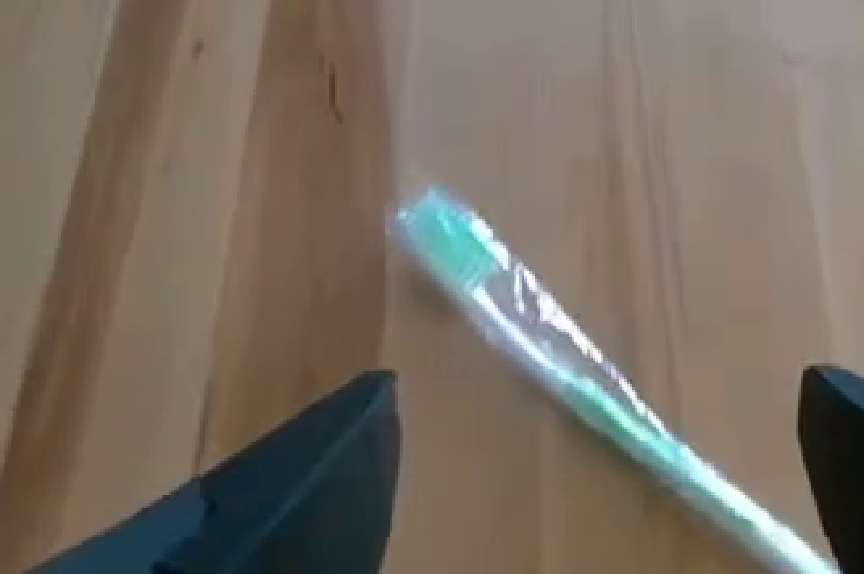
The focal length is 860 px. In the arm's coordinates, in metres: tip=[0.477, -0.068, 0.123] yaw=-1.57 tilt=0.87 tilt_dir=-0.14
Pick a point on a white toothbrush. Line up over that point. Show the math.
White toothbrush: at (570, 372)
Going straight down, the gripper lands at: (499, 555)
Gap right in the image ≈ 0.019 m
Gap up in the image ≈ 0.049 m
Image right, in the arm's axes = (cos(yaw), sin(yaw)) = (cos(-1.57), sin(-1.57)) = (0.001, -1.000)
Image up, in the arm's axes = (-sin(yaw), cos(yaw)) = (1.000, 0.001)
Move = gap right × image right + gap up × image up = 0.019 × (0.001, -1.000) + 0.049 × (1.000, 0.001) = (0.049, -0.019) m
Target = tip + move = (0.477, -0.068) + (0.049, -0.019) = (0.526, -0.087) m
Distance to move = √(0.049² + (-0.019)²) = 0.053 m
Lined up before the move (within 0.02 m)? 0.053 ≥ 0.02, so no
